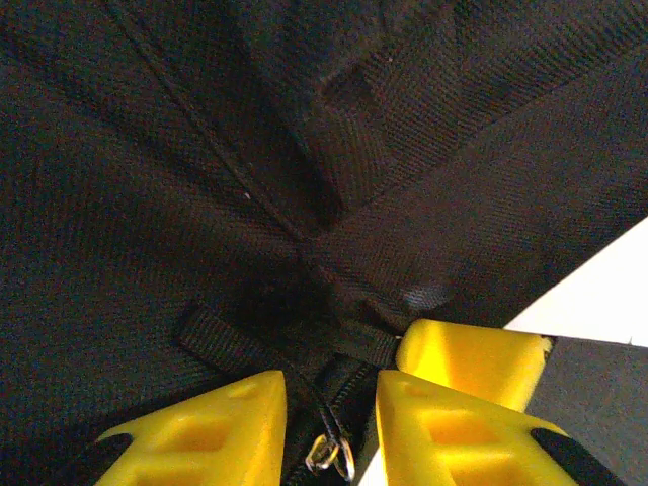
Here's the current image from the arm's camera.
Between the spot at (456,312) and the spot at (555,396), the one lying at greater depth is the spot at (456,312).
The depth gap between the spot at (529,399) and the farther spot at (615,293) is 0.137 meters.
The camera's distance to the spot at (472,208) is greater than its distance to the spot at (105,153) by 0.040 meters.
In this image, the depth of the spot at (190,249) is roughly 0.081 meters.
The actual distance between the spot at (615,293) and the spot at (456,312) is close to 0.159 meters.
